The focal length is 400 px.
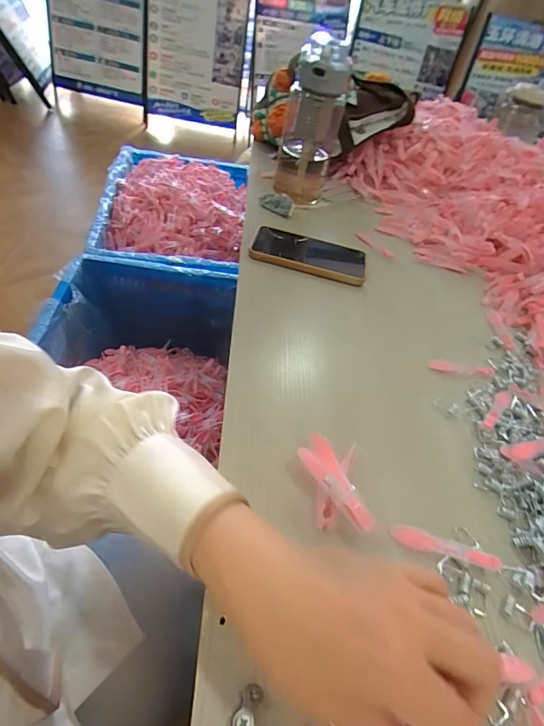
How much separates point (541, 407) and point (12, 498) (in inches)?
19.20

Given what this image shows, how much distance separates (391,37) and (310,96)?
2195mm

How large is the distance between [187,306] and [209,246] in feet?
0.669

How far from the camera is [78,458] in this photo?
0.884ft

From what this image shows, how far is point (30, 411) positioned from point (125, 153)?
1.340m

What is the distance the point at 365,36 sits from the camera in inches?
89.26

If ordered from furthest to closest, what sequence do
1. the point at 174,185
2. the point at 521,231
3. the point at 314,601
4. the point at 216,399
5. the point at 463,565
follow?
the point at 174,185, the point at 216,399, the point at 521,231, the point at 463,565, the point at 314,601

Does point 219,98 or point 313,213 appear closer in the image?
point 313,213

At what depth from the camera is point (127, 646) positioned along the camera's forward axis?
15.22 inches

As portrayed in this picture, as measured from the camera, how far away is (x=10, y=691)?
238 millimetres

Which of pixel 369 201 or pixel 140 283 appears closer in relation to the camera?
pixel 369 201

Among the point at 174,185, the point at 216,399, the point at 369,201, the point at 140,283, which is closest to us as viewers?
the point at 369,201

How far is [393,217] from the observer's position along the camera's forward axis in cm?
66.4

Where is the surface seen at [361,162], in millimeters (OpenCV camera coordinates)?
(167, -376, 757)

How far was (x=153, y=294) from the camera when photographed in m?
1.053

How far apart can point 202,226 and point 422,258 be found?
0.733 m

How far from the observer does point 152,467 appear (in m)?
0.260

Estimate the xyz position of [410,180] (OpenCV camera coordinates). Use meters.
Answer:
(0.254, -0.336, 0.742)

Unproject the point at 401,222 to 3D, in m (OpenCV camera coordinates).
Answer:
(0.212, -0.229, 0.657)

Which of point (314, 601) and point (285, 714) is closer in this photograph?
point (314, 601)

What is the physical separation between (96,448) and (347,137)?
2.231 ft

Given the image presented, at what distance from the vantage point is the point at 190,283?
102.8 cm

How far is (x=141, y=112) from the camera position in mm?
2289
